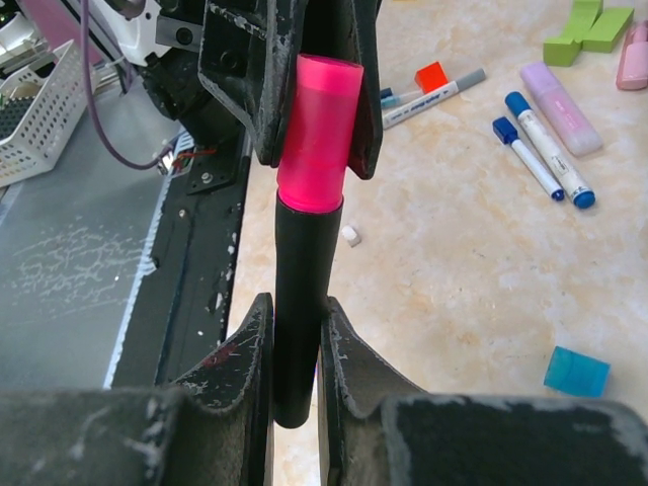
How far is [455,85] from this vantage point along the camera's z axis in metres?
0.462

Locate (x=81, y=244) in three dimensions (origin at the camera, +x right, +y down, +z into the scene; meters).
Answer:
(-0.324, 0.002, 0.572)

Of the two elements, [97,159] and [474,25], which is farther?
[97,159]

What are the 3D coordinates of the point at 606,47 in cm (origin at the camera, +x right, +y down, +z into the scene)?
(26.5, -18.4, 41.4)

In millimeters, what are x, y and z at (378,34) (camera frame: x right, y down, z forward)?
(73, -281, 592)

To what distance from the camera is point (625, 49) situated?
0.402 meters

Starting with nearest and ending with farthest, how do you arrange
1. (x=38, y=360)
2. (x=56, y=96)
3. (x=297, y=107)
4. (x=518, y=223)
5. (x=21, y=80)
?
1. (x=297, y=107)
2. (x=518, y=223)
3. (x=38, y=360)
4. (x=56, y=96)
5. (x=21, y=80)

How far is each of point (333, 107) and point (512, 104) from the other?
1.226 feet

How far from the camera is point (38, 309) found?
524 mm

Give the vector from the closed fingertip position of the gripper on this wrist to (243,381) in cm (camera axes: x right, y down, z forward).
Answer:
(-0.6, 0.3, -7.0)

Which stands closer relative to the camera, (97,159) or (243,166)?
(243,166)

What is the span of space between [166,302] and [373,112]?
0.397 metres

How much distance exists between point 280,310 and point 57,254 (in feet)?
1.909

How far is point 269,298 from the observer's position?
13.8 centimetres

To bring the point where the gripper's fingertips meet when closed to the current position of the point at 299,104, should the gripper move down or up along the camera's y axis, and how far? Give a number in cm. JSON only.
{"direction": "up", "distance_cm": 5.1}

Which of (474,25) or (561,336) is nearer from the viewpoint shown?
(561,336)

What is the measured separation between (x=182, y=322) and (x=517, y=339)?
0.300m

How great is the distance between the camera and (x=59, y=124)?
75.8cm

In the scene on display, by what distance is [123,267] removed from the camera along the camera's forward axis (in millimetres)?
507

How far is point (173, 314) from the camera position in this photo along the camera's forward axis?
1.432 ft

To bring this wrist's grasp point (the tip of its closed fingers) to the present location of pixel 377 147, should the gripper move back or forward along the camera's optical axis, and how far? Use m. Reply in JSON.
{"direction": "back", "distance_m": 0.046}

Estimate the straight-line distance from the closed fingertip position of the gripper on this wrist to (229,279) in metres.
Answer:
0.304

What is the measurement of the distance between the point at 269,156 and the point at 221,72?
0.061m

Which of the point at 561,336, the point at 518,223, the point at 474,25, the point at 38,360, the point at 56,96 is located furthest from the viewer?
the point at 56,96

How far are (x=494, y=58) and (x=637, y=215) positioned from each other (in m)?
0.241

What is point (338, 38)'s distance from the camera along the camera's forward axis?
0.110 m

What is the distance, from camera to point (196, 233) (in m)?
0.497
